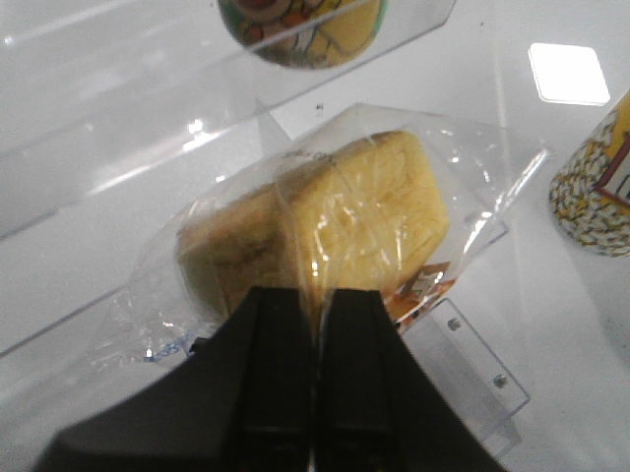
Input: Tell me the distance between the camera and pixel (255, 228).
a: 20.8 cm
b: 9.5 cm
c: 14.1 cm
Output: c
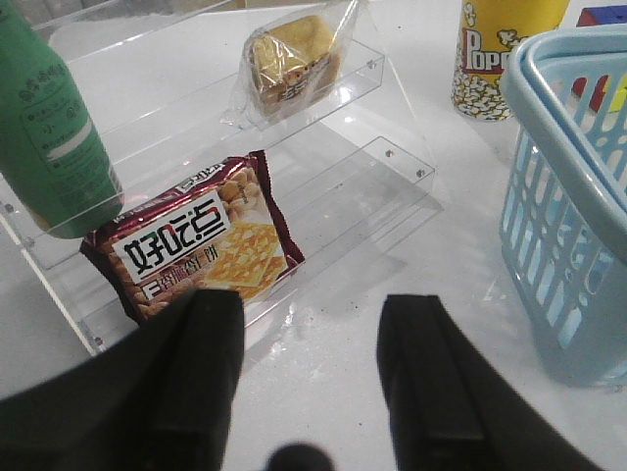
Input: Tell me the distance between the camera and pixel (608, 244).
a: 41.9 cm
b: 73.0 cm
c: 24.0 cm
Output: c
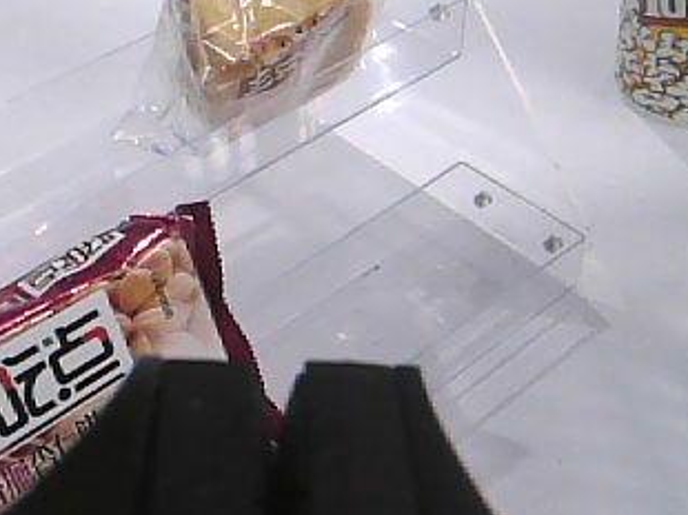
Input: Tell me the distance between the camera and pixel (156, 287).
a: 9.0 cm
b: 18.3 cm
c: 75.4 cm
d: 37.1 cm
Output: d
